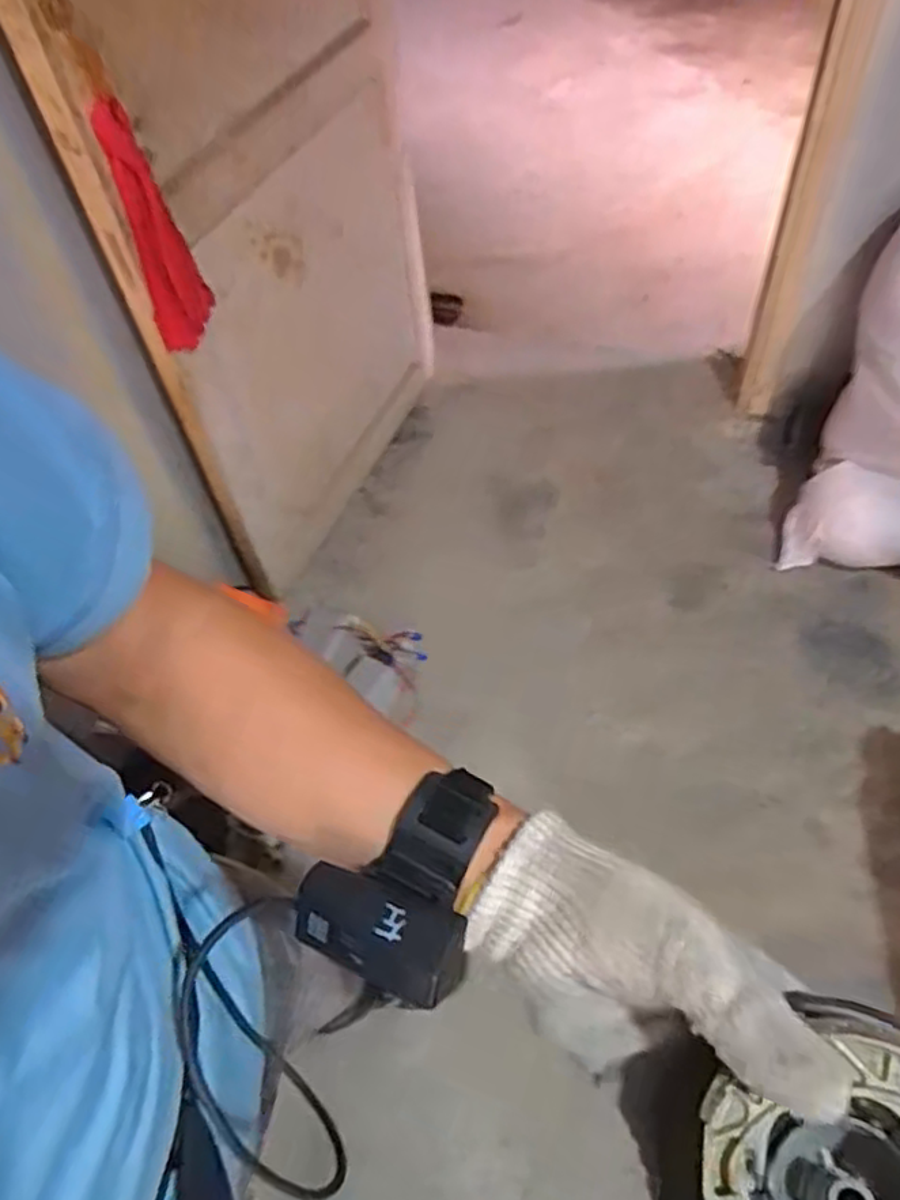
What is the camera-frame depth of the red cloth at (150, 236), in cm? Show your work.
Edges: (110, 94), (194, 350)
Actual size across the line of sight: about 35.1 cm
Apparent size = sqrt((194 - 110)^2 + (350 - 94)^2) = 269 px
Focal length: about 790 px
Depth = focal length * actual size / apparent size = 790 * 35.1 / 269 = 103.1 cm
